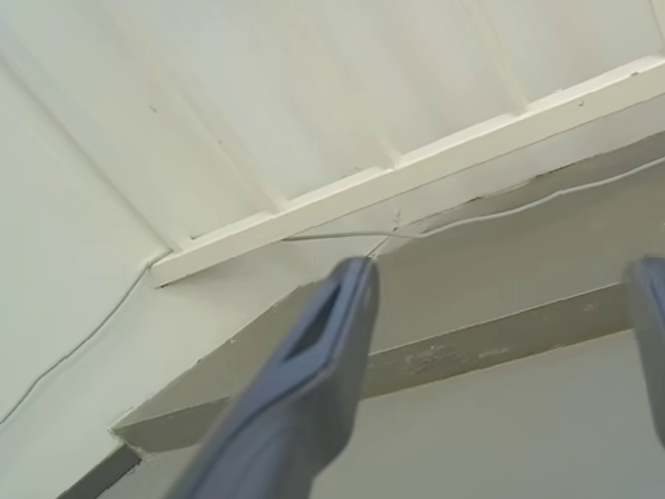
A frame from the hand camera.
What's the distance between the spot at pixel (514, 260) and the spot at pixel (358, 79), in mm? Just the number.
416
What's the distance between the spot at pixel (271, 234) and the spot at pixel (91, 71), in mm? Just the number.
348
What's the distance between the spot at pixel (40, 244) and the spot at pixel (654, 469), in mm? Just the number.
889
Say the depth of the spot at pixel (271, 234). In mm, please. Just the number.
982
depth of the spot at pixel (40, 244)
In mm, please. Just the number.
1034
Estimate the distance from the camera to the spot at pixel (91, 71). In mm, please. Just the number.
996
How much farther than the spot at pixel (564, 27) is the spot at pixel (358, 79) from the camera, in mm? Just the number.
153
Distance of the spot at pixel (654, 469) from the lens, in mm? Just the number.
569
